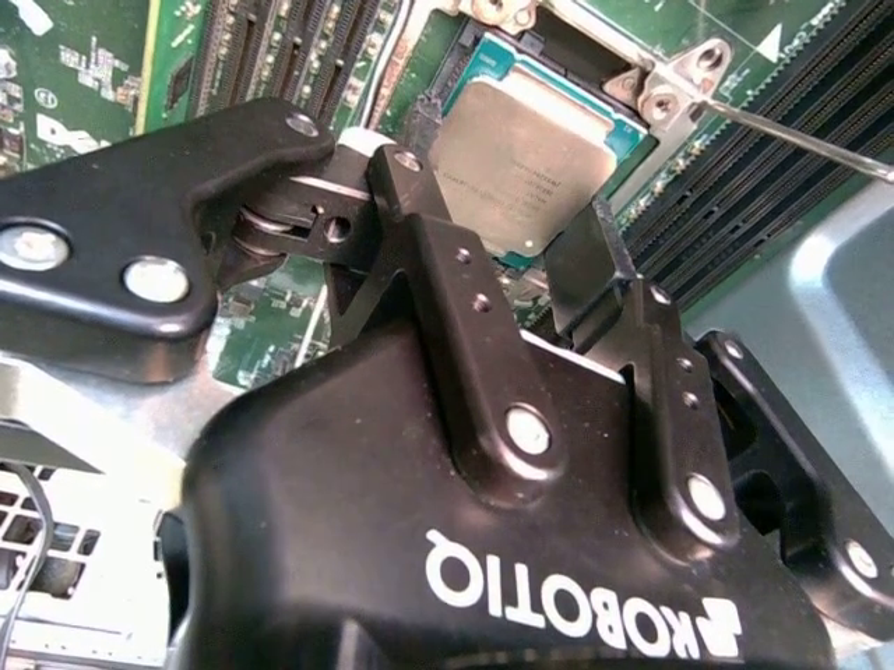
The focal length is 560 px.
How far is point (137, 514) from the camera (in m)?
0.239
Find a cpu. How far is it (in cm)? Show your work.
Position in the image: (539, 148)
Endpoints: (446, 114), (587, 201)
Span in the image = sqrt((587 - 446)^2 + (201 - 114)^2) = 166 px
True span: about 4.0 cm
Distance from the camera = focal length * true span / span in the image = 560 * 4.0 / 166 = 13.5 cm
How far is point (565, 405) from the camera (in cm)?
7.7
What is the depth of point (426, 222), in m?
0.085
